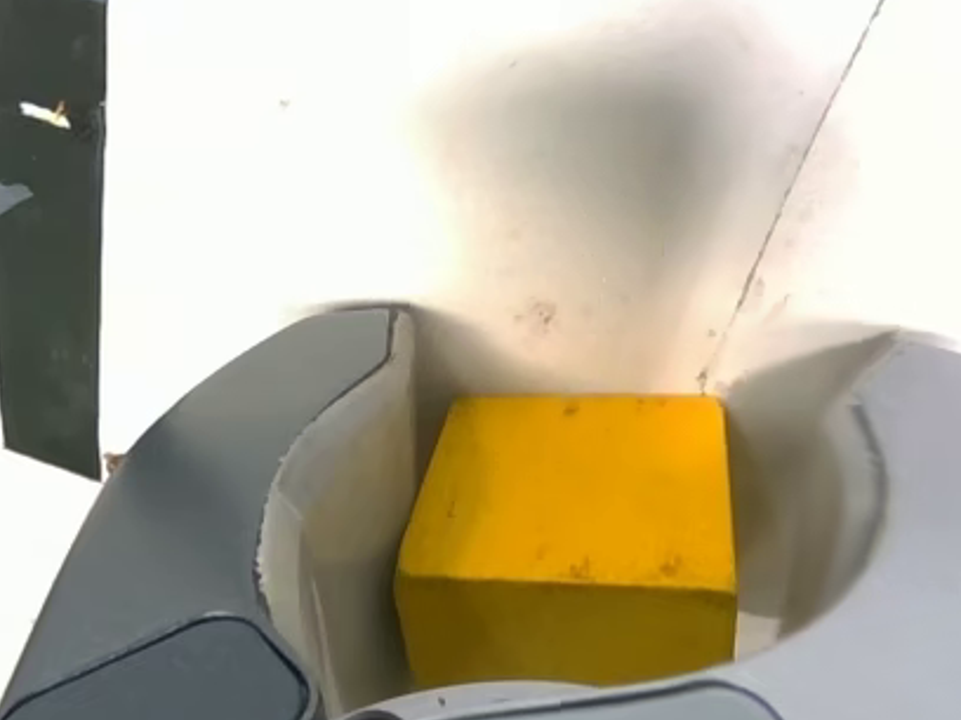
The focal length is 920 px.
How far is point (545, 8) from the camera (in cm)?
11.0
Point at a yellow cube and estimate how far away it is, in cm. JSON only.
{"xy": [573, 540], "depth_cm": 11.3}
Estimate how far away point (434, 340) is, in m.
0.139
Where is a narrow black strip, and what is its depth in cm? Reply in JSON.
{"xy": [41, 147], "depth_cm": 13.6}
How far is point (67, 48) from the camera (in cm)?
12.7
